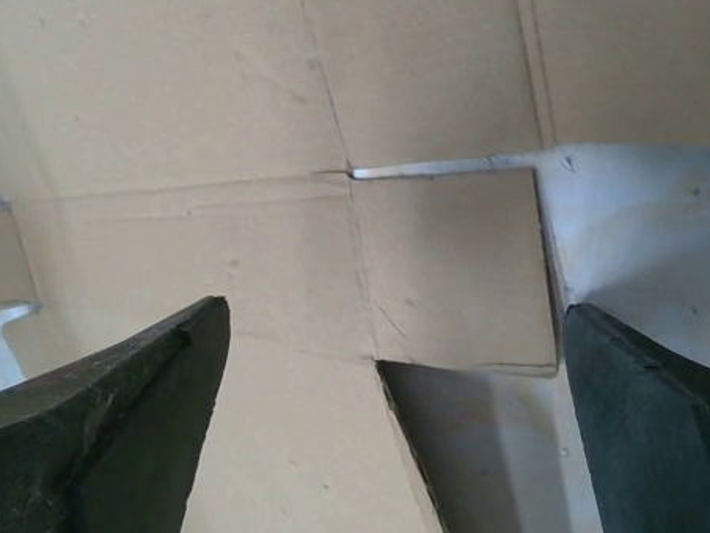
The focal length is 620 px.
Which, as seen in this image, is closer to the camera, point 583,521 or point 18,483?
point 18,483

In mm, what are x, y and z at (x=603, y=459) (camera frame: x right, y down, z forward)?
(50, 39, 120)

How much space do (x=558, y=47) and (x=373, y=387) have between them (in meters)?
0.126

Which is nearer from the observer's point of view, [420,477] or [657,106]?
[657,106]

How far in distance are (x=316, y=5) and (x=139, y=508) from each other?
0.402 feet

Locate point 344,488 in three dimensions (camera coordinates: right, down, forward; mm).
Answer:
(-4, 87, 246)

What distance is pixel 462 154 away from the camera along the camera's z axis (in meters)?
0.149

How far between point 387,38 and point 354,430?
0.139m

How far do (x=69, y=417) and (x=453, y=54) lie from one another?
0.106m

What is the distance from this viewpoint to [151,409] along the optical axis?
0.358 ft

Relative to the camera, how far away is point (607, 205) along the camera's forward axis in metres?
0.130

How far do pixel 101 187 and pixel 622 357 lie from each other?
23.5 cm

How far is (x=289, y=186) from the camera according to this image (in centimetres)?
19.4

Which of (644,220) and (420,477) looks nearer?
(644,220)

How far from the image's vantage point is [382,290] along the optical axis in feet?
0.611

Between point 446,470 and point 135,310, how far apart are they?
0.173m

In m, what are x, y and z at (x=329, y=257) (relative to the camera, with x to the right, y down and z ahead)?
(-0.008, -0.003, 0.196)

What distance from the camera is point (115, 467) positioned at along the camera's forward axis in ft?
0.317

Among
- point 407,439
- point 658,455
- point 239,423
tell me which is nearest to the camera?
point 658,455

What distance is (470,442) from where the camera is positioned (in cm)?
18.9

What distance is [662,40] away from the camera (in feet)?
0.358

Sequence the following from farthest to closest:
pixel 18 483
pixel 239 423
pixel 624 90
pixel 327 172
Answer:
pixel 239 423 → pixel 327 172 → pixel 624 90 → pixel 18 483

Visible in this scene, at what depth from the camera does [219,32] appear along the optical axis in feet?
0.611
